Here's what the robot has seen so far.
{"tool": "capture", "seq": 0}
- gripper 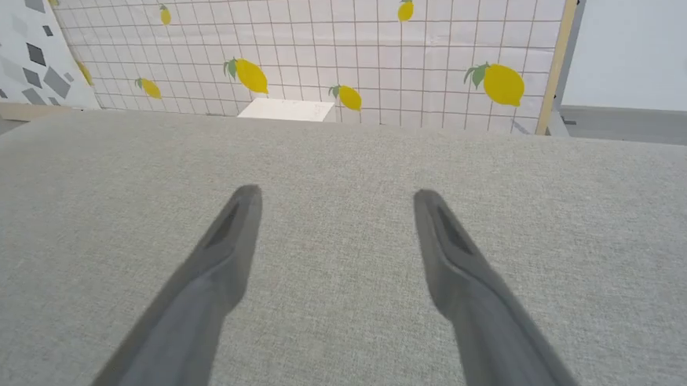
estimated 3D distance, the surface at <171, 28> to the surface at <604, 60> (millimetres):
1052
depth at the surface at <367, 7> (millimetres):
785
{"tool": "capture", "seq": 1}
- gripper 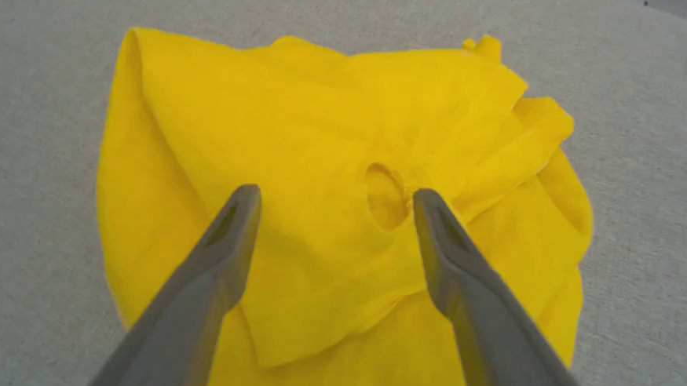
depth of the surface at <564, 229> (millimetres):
165
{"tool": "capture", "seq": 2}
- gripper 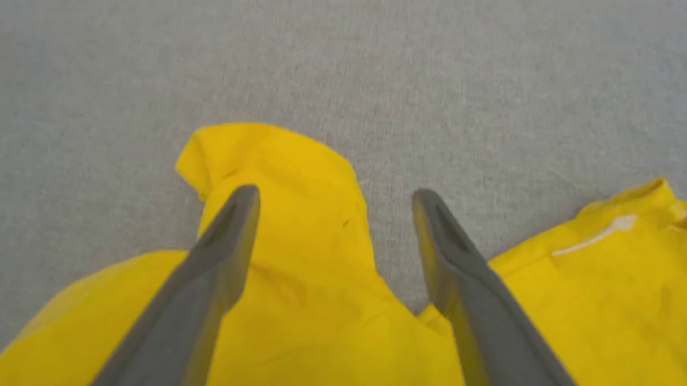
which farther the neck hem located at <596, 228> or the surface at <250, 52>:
surface at <250, 52>
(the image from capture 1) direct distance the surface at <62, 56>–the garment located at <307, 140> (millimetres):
198
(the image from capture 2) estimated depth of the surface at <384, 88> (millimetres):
207
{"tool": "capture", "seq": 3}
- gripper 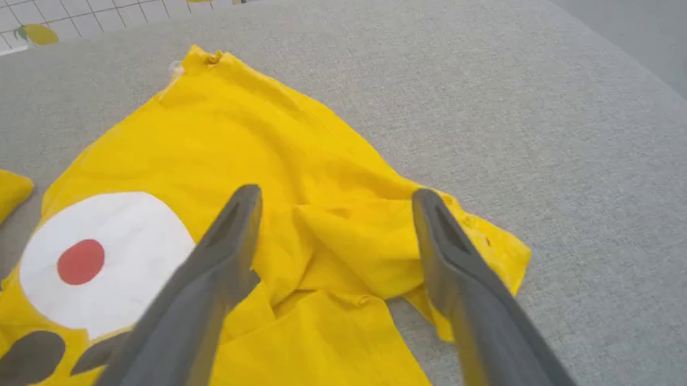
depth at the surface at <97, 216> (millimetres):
211
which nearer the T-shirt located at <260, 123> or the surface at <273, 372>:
surface at <273, 372>
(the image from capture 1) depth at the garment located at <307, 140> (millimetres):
131
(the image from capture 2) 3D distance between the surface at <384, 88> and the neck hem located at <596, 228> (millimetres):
116
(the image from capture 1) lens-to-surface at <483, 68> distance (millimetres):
166
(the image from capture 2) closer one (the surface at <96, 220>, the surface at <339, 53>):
surface at <96, 220>
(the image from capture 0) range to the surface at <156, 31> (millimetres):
956
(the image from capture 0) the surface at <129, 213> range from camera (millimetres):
295
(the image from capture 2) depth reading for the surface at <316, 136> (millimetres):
194
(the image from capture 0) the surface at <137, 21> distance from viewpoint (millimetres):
949
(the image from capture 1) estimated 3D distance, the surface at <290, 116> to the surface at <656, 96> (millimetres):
234
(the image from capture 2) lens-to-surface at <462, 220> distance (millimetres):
178
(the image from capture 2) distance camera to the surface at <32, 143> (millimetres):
197
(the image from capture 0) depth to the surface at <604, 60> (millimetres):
900
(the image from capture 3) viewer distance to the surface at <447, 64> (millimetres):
317
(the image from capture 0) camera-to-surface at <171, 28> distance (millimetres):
938
